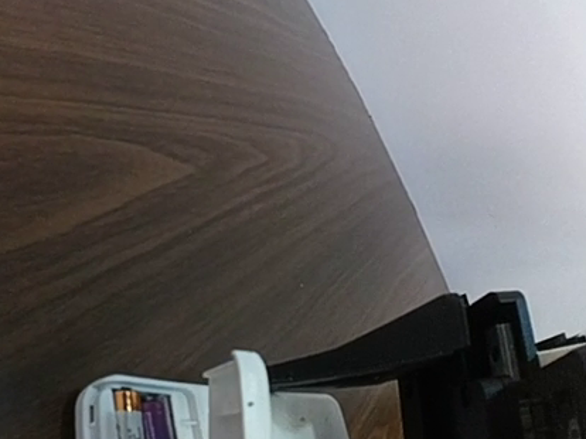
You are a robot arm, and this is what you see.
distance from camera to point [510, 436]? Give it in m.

0.13 m

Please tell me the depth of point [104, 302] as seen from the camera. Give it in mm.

139 mm

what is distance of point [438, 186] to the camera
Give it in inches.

27 in

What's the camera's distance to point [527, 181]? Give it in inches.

25 in

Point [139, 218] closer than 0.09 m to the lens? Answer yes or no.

No

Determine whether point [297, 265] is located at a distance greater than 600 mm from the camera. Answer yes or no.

No

